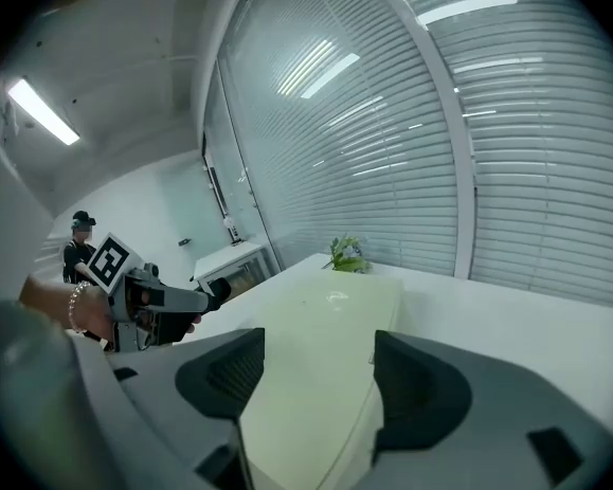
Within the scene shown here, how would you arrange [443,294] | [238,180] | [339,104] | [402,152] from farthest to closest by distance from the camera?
[238,180], [339,104], [402,152], [443,294]

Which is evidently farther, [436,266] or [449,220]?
[436,266]

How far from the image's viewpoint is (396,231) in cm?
39.6

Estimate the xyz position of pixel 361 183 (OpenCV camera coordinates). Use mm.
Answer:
(156, -176, 427)

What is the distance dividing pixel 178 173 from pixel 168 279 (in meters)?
1.839

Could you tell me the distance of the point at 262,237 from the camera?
4.130ft

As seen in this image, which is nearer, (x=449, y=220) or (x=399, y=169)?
(x=449, y=220)

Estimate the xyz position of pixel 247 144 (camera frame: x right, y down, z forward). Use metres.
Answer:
(-0.366, -0.620, 0.870)

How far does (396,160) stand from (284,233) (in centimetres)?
71.3

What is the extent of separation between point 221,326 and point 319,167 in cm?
58.0

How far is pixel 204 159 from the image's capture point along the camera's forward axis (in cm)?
245.4

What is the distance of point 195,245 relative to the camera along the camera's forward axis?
247.4 centimetres

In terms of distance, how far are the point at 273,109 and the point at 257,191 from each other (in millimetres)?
511

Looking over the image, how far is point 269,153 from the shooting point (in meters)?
0.730

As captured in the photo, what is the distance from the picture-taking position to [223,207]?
8.866 ft

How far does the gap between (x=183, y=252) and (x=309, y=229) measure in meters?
2.694

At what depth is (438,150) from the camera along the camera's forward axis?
0.244 meters

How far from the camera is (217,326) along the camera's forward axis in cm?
37.9

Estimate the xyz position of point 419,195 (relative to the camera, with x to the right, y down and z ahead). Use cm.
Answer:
(26.0, -11.8, 31.4)

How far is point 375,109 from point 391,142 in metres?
0.093

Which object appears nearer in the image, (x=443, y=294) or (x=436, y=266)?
(x=443, y=294)

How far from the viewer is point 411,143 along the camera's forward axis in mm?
282

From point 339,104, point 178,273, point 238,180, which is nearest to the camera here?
point 339,104
